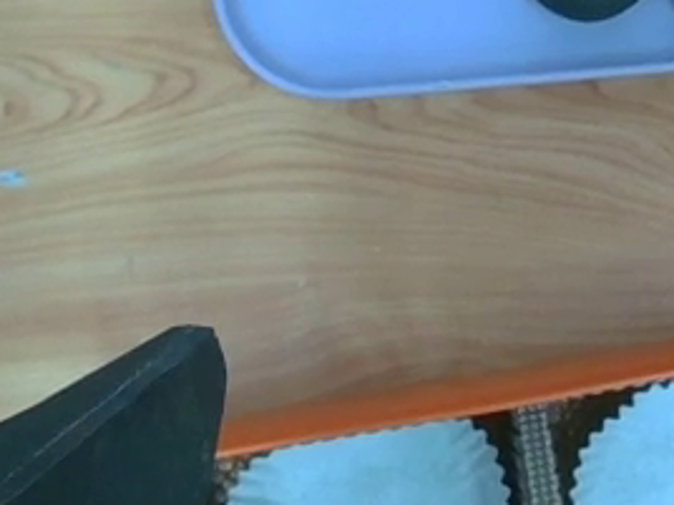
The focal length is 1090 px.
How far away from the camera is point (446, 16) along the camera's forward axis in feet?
1.109

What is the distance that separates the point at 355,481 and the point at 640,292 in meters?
0.106

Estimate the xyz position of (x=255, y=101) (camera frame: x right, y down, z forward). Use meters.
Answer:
(-0.024, -0.047, 0.342)

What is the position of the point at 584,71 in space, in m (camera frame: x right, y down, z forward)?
(0.076, -0.055, 0.325)

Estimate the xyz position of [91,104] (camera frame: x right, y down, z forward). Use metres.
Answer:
(-0.074, -0.046, 0.344)

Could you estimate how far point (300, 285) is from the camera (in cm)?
34.1

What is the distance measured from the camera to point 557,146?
1.111 feet

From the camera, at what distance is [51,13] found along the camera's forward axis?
345mm

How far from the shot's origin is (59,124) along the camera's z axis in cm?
34.5

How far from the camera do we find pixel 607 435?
0.313m

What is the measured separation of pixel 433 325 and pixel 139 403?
0.736 ft

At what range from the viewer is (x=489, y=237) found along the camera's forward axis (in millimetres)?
339

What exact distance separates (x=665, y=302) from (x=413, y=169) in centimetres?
9.1

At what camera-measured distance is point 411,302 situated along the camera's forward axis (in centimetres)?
34.0

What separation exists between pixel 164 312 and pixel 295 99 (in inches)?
3.03

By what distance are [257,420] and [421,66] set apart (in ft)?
0.389

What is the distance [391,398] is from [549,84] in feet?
0.363

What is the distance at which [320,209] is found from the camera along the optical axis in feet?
1.120
